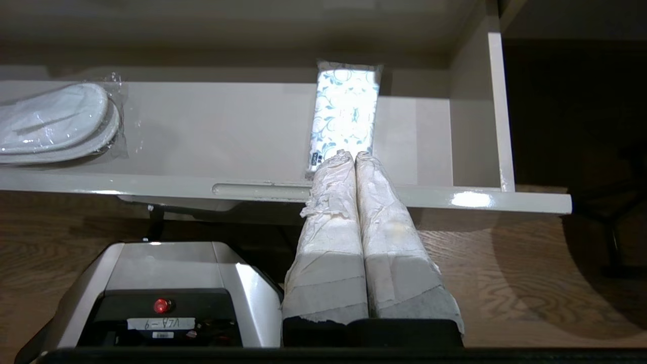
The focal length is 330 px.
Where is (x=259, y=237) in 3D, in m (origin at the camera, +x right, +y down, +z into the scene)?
(-0.178, 0.153, 0.900)

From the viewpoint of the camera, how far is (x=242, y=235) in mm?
903

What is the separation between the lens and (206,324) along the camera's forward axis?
615 mm

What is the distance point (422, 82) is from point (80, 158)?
1.940 feet

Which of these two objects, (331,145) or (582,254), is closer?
(331,145)

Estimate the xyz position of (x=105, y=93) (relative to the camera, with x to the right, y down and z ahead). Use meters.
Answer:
(-0.374, -0.154, 0.551)

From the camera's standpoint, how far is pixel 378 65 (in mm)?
540

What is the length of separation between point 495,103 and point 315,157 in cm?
25.3

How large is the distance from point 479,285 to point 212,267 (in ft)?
2.276

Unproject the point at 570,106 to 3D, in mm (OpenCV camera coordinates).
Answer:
(769, -238, 989)

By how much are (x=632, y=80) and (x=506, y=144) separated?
103.7 centimetres

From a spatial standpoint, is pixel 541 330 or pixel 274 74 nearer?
pixel 274 74

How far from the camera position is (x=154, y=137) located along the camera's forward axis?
55.4cm

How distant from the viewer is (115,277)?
63.7cm

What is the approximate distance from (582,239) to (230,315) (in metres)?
0.965

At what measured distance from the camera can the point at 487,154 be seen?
15.98 inches

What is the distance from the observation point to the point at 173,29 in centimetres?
49.2

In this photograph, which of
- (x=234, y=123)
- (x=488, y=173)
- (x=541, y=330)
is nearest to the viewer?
(x=488, y=173)

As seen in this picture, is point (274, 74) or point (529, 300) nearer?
point (274, 74)

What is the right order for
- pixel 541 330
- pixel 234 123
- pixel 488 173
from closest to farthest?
1. pixel 488 173
2. pixel 234 123
3. pixel 541 330

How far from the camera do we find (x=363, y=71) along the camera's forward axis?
1.750 ft

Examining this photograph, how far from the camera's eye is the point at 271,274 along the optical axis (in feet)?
2.868

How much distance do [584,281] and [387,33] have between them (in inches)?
35.18
